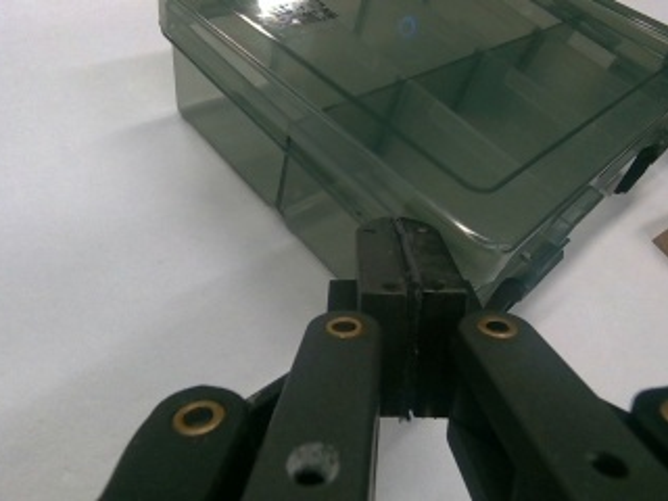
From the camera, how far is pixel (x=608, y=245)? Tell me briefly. Pixel (x=608, y=245) is at a depth of 0.187 m.
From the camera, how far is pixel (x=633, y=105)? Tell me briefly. Pixel (x=633, y=105) is at a depth of 0.167 m.
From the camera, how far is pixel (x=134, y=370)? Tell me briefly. Pixel (x=134, y=370) is at a depth of 0.117 m.
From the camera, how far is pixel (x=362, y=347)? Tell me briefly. Pixel (x=362, y=347) is at a depth of 0.062 m.
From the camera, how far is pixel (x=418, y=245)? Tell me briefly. Pixel (x=418, y=245) is at a depth of 0.087 m.
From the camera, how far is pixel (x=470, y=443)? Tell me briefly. Pixel (x=470, y=443) is at a depth of 0.066 m.
